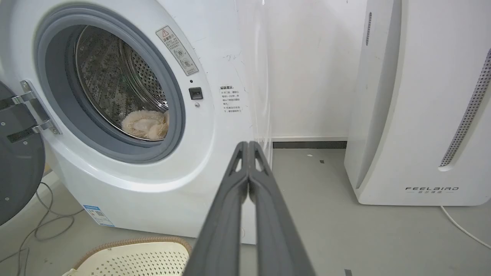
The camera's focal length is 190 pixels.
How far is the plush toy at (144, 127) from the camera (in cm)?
55.0
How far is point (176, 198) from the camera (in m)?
0.485
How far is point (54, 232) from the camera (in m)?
0.707
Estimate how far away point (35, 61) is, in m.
0.369
